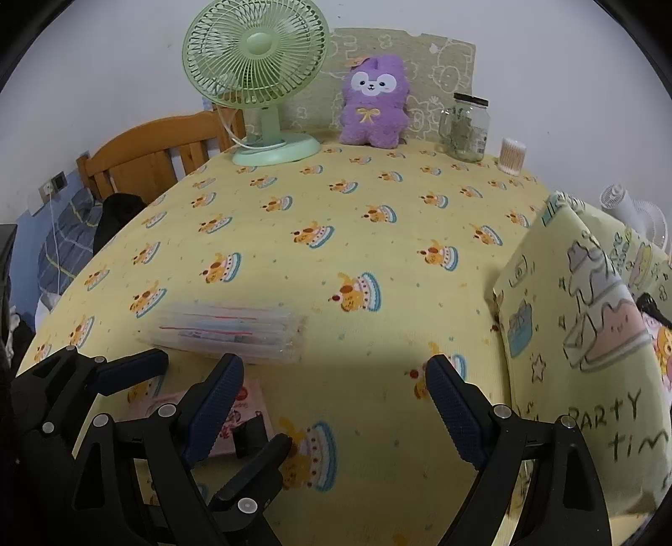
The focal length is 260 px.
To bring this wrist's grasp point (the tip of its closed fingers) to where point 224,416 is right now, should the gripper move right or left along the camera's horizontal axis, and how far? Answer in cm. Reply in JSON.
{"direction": "left", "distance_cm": 4.5}

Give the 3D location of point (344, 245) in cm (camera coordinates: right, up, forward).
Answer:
(0.9, 3.7, 22.2)

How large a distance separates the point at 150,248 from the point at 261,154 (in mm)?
252

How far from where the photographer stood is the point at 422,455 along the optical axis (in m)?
0.104

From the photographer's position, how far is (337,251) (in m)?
0.217

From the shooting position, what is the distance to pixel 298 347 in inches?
6.00

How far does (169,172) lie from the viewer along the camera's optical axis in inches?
26.08

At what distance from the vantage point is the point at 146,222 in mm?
277

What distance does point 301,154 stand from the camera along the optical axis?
15.89 inches

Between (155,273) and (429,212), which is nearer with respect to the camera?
(155,273)

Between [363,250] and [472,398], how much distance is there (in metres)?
0.159

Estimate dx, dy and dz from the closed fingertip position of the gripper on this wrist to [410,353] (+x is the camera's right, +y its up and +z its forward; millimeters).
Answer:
(45, -3, 18)

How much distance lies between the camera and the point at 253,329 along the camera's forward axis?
0.162 metres

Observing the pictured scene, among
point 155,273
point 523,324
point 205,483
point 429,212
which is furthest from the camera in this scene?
point 429,212

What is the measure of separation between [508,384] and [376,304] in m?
0.105

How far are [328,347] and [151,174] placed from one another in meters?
0.912

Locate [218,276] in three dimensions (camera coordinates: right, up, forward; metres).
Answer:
(-0.096, 0.010, 0.199)

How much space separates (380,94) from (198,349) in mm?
500

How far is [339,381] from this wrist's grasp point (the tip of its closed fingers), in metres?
0.017

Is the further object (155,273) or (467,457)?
(155,273)

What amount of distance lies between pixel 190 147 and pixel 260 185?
1.608ft

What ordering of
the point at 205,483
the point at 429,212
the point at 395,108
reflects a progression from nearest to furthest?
the point at 205,483 < the point at 429,212 < the point at 395,108

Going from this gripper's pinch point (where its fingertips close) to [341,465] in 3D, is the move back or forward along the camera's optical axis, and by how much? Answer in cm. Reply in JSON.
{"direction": "back", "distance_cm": 2.6}

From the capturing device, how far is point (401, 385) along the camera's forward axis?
0.133 meters

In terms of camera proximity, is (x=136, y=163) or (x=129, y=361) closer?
(x=129, y=361)

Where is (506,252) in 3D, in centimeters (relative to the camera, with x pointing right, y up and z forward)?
(17.2, 3.6, 21.5)

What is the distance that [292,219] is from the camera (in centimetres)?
25.4
